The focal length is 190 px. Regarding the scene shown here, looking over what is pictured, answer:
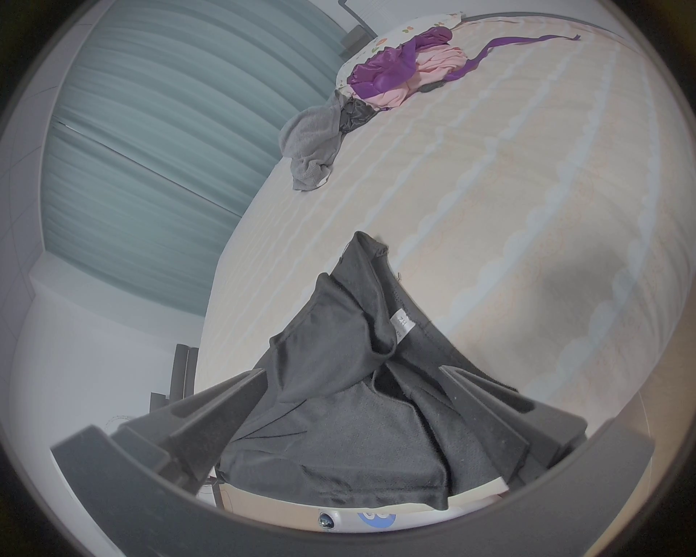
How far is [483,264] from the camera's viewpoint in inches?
4.71

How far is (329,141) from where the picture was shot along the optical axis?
38.1cm

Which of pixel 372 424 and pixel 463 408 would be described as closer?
pixel 463 408

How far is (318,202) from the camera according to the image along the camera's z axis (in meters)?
0.342

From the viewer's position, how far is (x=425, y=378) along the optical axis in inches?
4.52

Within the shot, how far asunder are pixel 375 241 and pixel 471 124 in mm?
190

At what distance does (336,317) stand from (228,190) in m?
1.680

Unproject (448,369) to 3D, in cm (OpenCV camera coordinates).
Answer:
(5.1, 4.6, 8.3)

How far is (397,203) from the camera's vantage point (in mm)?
202

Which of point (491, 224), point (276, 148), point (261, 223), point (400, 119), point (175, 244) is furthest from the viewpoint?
point (175, 244)

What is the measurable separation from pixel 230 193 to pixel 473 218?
1.755m

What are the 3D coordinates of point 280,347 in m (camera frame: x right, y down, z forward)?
(-0.086, 0.087, 0.224)

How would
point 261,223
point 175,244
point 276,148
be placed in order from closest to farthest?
point 261,223
point 276,148
point 175,244

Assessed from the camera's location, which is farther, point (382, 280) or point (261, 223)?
point (261, 223)

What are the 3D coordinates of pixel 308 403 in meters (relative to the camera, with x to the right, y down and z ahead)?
(-0.042, 0.133, 0.178)

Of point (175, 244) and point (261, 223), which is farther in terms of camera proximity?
point (175, 244)

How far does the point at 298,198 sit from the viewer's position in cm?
44.1

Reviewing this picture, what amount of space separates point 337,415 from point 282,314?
18.5 cm

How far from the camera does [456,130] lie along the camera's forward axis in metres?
0.171

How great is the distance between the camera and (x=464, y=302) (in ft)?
0.400

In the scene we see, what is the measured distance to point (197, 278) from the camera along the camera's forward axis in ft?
5.777

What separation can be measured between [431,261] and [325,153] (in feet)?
1.216

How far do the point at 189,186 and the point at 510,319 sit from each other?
1919mm
